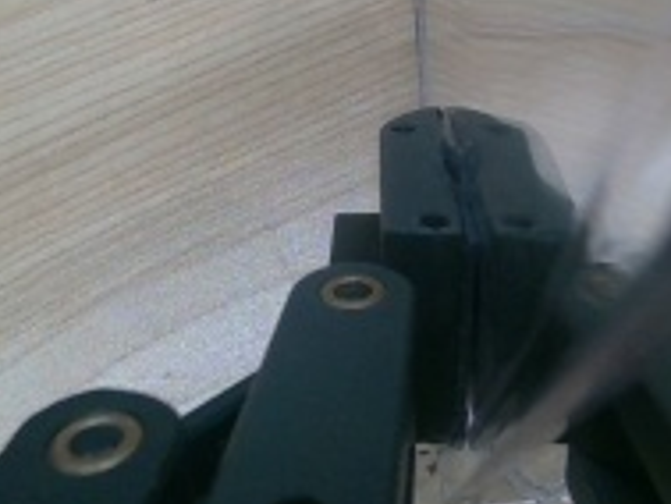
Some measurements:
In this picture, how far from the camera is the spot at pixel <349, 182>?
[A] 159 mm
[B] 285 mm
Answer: [A] 159 mm
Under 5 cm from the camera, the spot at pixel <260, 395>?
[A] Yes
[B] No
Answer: [B] No
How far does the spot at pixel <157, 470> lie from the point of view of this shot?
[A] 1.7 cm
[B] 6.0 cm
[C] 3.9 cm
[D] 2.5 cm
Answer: [B] 6.0 cm
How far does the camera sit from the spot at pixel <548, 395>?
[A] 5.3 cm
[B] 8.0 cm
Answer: [B] 8.0 cm
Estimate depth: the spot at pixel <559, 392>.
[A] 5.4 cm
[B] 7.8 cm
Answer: [B] 7.8 cm
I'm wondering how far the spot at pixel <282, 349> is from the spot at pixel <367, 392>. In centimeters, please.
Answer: 1.0 cm
